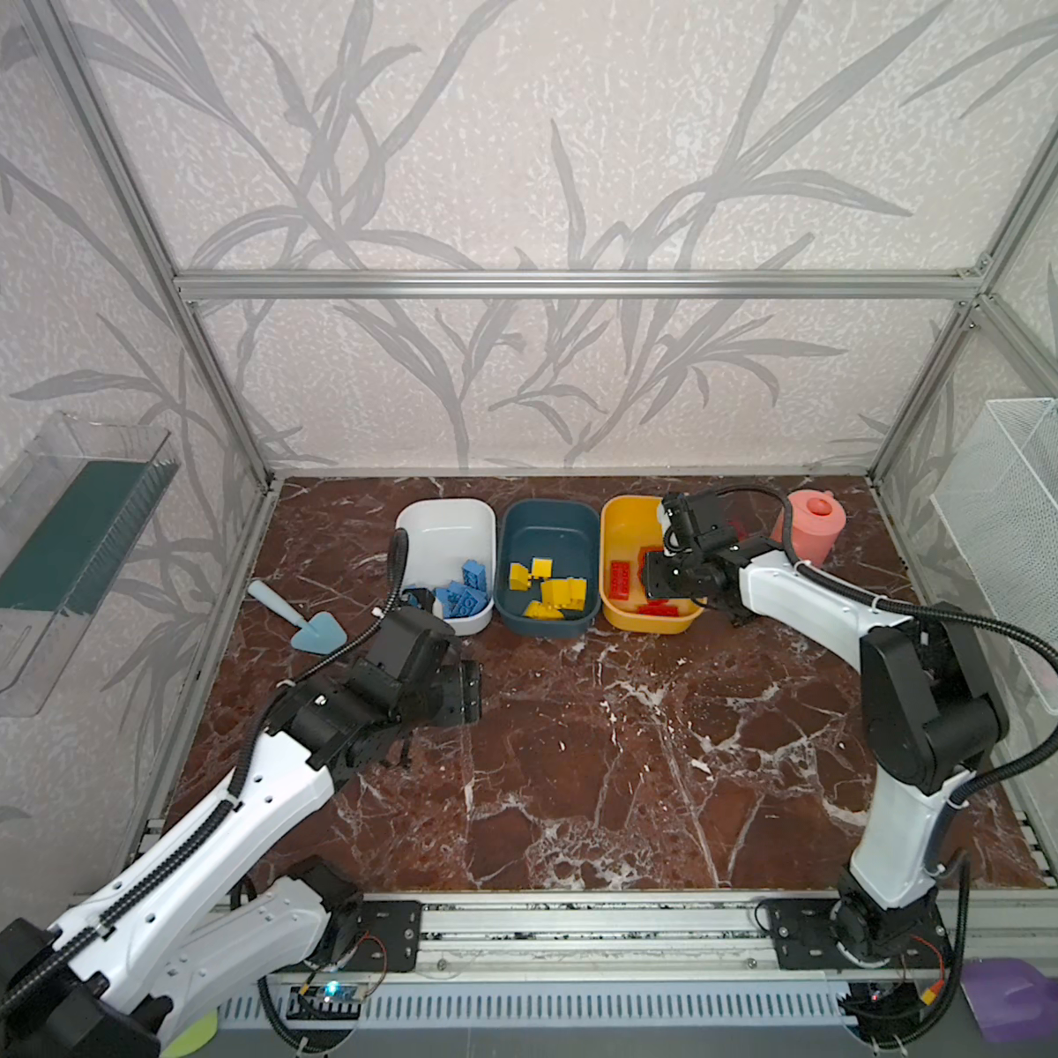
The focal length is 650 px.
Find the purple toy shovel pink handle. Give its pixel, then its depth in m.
(1013, 1002), 0.702 m
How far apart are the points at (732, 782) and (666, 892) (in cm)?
16.5
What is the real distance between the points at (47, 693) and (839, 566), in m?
1.079
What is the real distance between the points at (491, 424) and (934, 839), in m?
0.888
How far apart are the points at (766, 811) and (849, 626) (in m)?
0.404
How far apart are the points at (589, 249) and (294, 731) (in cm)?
76.5
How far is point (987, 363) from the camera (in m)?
0.987
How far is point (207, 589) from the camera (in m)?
1.091
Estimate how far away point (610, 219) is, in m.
0.915
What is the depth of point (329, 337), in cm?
104.9
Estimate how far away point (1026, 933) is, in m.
0.765
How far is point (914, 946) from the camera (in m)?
0.737
